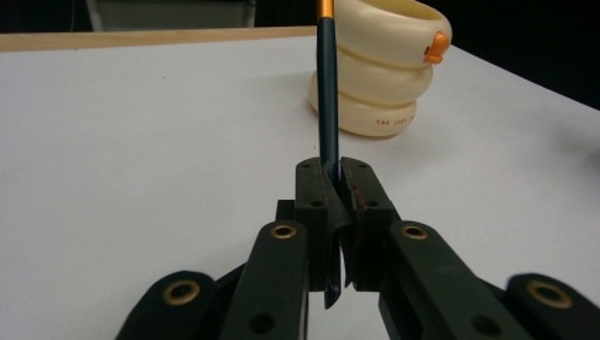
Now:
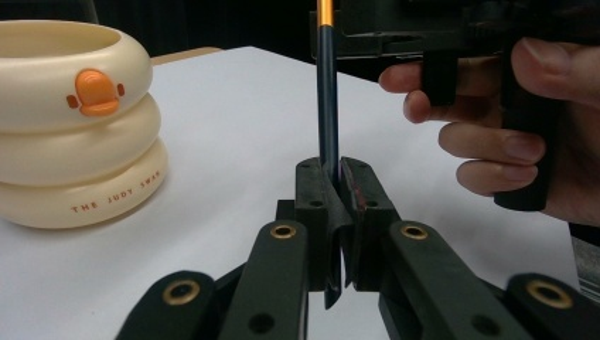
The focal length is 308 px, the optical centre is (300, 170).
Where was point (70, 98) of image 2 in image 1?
[427, 48]
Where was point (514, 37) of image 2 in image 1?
out of view
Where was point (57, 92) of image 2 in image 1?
[424, 42]
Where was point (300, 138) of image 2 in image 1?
[492, 121]
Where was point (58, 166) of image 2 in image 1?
[388, 90]
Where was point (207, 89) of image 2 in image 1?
hidden
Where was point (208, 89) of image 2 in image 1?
hidden
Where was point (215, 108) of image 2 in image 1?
hidden
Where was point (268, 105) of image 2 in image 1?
[456, 88]
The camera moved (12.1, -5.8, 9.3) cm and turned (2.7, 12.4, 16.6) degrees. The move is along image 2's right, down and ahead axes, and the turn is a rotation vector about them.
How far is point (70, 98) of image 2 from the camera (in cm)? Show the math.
In image 1: (427, 48)
Lens distortion: small
Corrected for the turn = (427, 48) rotated by (-2.7, -12.4, -16.6) degrees = (319, 50)
Parallax in x = 319 - 70 = 249 px
Pixels from centre = 319 - 300 = 19 px
Depth = (focal length * move right - pixels from centre * move ahead) / parallax = (308 * 12.1 - 19 * 9.3) / 249 = (3726.8 - 176.7) / 249 = 3550.1 / 249 = 14.3 cm
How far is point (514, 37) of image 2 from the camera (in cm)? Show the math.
In image 1: out of view, so can't triangulate
Depth ~ 13.2 cm
